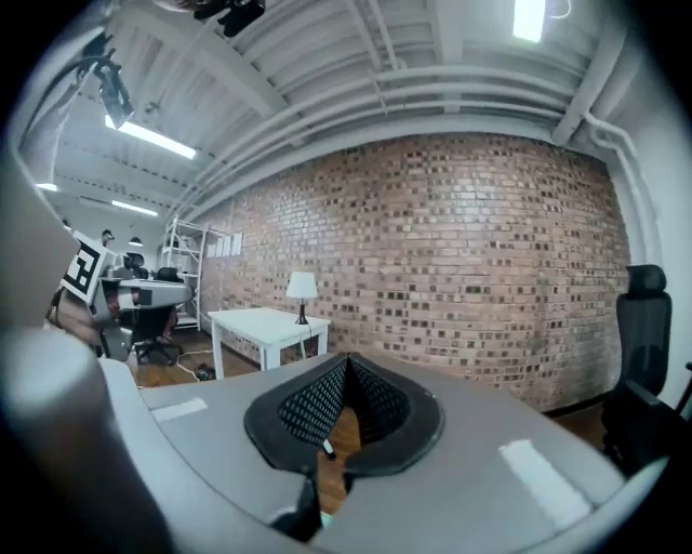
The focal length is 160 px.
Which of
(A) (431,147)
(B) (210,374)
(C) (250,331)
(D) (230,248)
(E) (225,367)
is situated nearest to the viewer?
(C) (250,331)

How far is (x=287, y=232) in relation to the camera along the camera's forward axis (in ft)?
5.057

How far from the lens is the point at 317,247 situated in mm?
1383

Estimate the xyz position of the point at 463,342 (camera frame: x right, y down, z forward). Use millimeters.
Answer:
(758, 452, 893)

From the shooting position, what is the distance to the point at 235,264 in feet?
6.146

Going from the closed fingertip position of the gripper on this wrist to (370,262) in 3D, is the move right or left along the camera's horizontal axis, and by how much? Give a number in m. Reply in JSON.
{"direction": "right", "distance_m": 0.173}

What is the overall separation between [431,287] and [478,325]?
0.405m

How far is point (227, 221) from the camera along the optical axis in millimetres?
2072

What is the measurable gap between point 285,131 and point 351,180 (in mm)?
863

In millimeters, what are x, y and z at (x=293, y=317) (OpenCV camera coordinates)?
(-440, 356, 1260)

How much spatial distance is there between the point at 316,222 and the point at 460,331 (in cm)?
141.2

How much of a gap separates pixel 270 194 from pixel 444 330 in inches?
85.24

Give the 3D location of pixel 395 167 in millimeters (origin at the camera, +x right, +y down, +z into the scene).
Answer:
(386, -870, 1165)

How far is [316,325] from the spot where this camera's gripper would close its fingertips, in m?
1.082

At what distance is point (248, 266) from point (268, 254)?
38.7 centimetres

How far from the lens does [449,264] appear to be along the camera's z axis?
0.977 m

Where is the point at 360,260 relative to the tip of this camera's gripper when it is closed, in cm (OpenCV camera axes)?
(10.3, -15.5, 111.6)

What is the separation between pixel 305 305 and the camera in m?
1.385

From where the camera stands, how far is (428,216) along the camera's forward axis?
41.28 inches

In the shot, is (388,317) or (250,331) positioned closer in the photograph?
(250,331)

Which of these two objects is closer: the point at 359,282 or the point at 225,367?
the point at 359,282

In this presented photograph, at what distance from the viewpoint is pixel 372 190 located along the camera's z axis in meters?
1.225

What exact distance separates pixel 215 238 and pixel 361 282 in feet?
8.319

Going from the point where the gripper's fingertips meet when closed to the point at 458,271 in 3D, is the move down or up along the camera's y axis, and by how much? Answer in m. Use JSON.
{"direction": "up", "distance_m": 0.070}

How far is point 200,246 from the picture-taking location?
7.869 feet

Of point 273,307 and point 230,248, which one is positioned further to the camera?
point 230,248

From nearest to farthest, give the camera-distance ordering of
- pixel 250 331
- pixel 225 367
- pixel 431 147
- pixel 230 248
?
1. pixel 250 331
2. pixel 431 147
3. pixel 225 367
4. pixel 230 248
